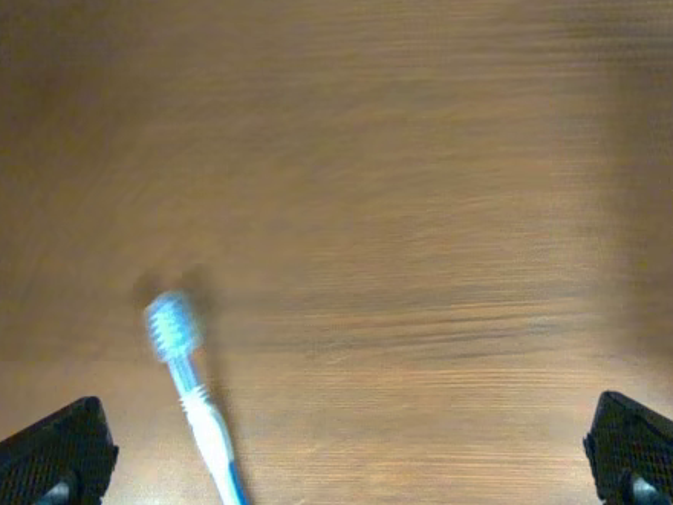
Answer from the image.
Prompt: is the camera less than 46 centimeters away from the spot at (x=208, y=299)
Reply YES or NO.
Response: YES.

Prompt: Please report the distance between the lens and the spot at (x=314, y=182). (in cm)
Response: Approximately 31 centimeters.

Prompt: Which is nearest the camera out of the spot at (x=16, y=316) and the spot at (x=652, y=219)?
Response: The spot at (x=652, y=219).

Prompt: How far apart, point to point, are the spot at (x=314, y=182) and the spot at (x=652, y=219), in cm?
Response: Approximately 20 centimeters.

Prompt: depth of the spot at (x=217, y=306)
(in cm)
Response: Approximately 32 centimeters.

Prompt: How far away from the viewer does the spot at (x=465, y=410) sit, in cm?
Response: Approximately 29 centimeters.

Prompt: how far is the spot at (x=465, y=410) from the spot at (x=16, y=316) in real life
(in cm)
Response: Approximately 30 centimeters.

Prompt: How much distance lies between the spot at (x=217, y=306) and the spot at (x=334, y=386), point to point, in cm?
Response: Approximately 9 centimeters.

